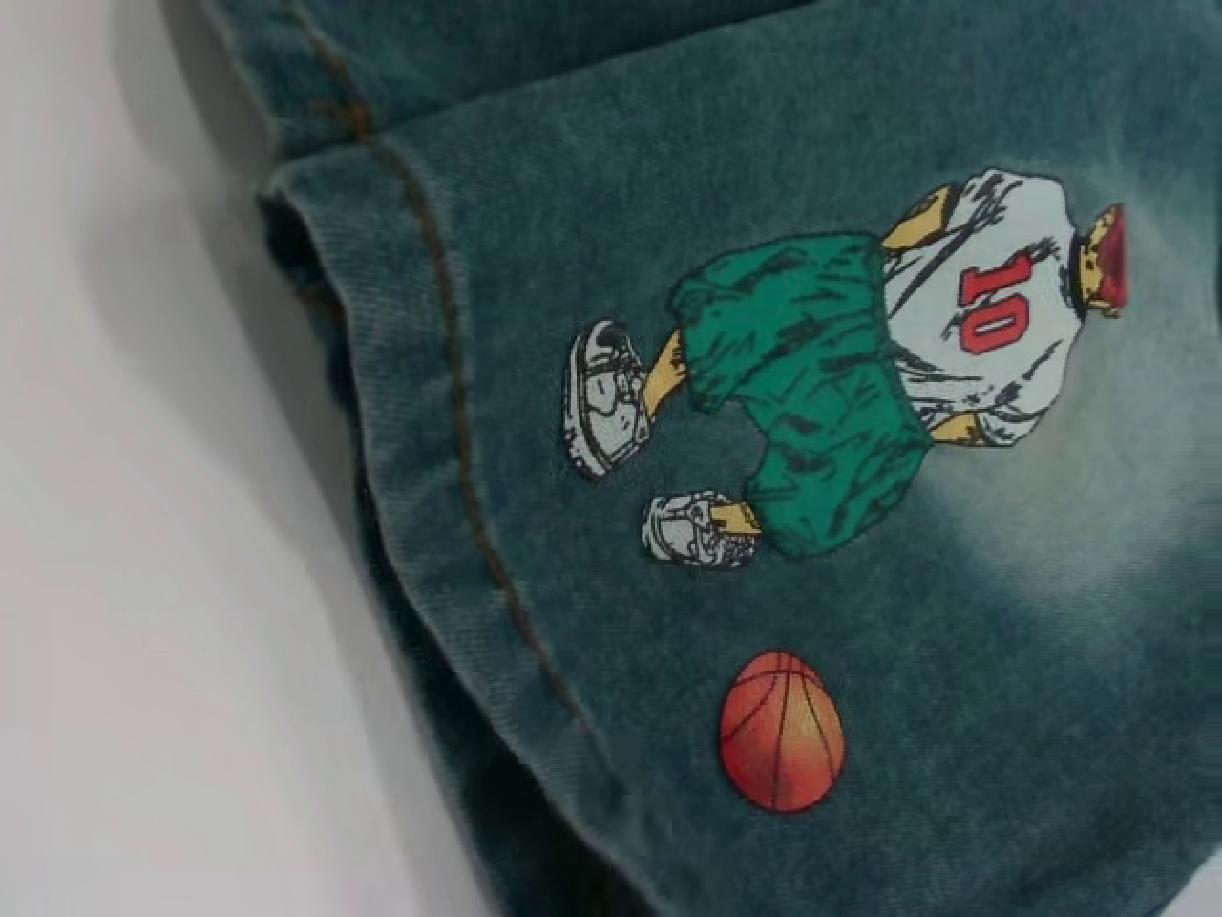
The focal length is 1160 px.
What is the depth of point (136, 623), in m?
0.157
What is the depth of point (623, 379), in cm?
19.8
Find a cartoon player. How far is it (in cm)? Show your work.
Pixel: (867, 348)
Opposite edges: (796, 237), (917, 469)
Size in pixels = sqrt((917 - 796)^2 + (469 - 237)^2) = 262 px
True size ≈ 5.5 cm
Distance = focal length * true size / size in pixels = 1160 * 5.5 / 262 = 24.4 cm
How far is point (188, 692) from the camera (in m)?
0.158
